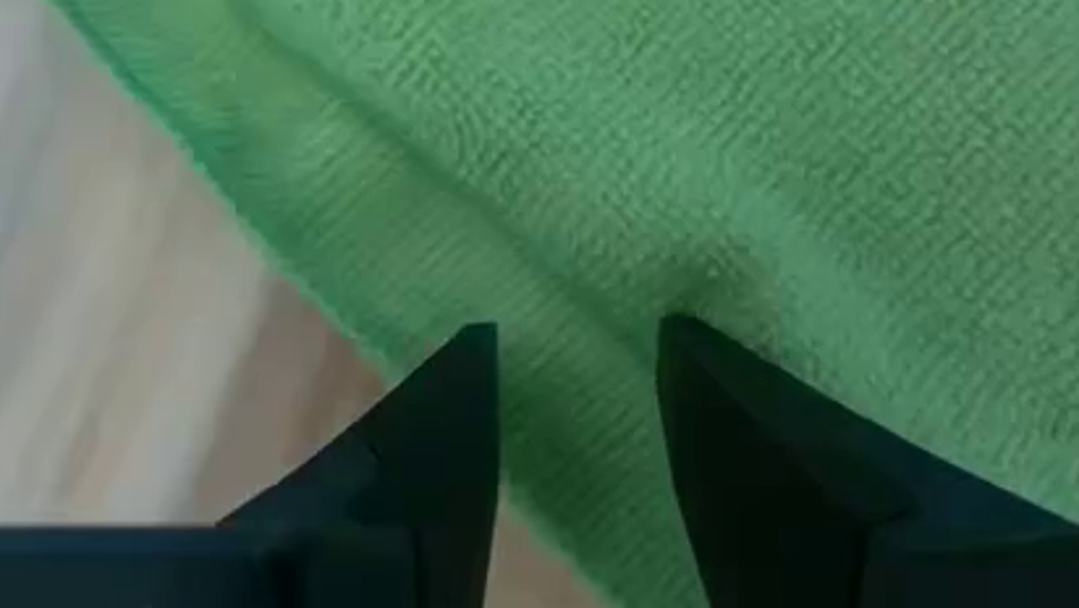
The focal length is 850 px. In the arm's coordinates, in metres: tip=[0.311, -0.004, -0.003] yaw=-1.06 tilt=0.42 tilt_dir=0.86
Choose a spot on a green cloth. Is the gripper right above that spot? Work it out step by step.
Green cloth: at (768, 30)
Where the gripper would land: (578, 347)
Gap right in the image ≈ 0.027 m
Gap up in the image ≈ 0.044 m
Image right, in the arm's axes = (cos(yaw), sin(yaw)) = (cos(-1.06), sin(-1.06)) = (0.489, -0.872)
Image up, in the arm's axes = (-sin(yaw), cos(yaw)) = (0.872, 0.489)
Move = gap right * image right + gap up * image up = 0.027 * (0.489, -0.872) + 0.044 * (0.872, 0.489) = (0.052, -0.002) m
Target = tip + move = (0.311, -0.004) + (0.052, -0.002) = (0.363, -0.006) m
Length of the move = sqrt(0.052^2 + (-0.002)^2) = 0.052 m
Lined up (within 0.02 m)? 0.052 >= 0.02, so no
